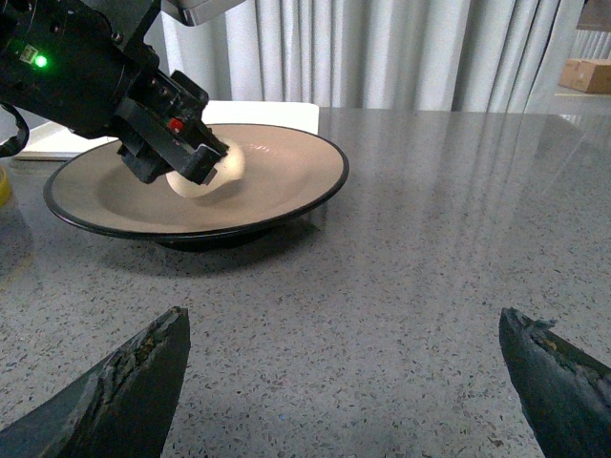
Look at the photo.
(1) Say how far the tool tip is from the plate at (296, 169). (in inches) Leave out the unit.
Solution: 9.9
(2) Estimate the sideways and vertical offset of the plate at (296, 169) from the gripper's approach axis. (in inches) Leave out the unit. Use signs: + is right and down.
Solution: -0.7, 2.0
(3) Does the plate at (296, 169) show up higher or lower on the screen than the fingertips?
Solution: higher
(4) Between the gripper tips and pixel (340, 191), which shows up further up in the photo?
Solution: pixel (340, 191)
